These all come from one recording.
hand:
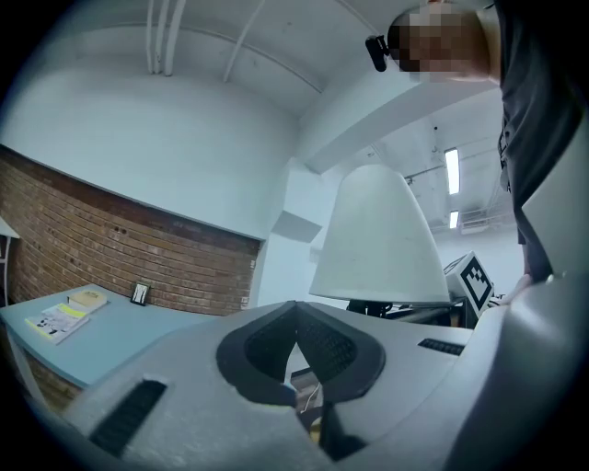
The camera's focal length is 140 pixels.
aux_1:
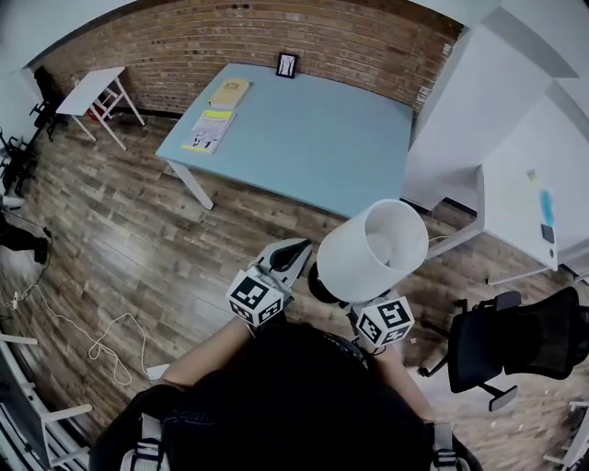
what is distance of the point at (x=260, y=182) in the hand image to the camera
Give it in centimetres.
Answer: 120.0
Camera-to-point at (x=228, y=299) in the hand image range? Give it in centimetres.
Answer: 100.7
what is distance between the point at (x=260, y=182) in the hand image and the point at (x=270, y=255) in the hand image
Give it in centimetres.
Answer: 65.6
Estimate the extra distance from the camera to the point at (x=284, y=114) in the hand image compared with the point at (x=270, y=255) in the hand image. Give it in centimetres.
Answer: 46.4
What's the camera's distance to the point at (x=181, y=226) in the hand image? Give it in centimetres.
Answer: 89.3
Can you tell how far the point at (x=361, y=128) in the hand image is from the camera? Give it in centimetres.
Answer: 77.3
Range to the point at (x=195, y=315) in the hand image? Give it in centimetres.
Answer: 82.6
